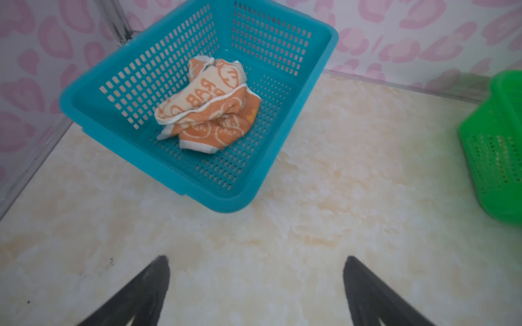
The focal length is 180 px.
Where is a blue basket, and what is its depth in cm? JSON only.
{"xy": [281, 44], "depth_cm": 36.6}
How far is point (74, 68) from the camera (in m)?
0.384
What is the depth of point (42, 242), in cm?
24.4
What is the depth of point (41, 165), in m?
0.288
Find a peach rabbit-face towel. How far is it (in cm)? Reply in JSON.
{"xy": [209, 113], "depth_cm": 30.3}
